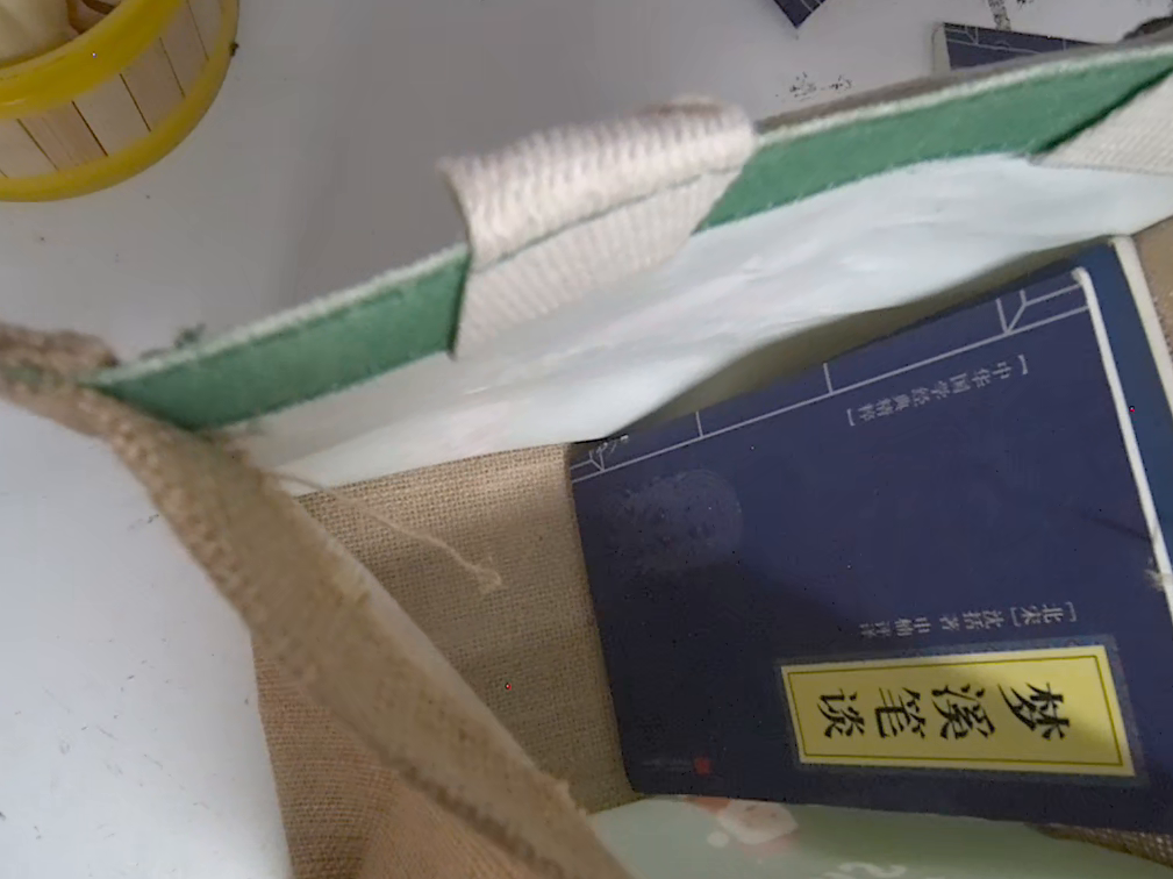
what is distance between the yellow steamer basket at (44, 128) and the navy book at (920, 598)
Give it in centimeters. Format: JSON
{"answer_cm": 31.5}
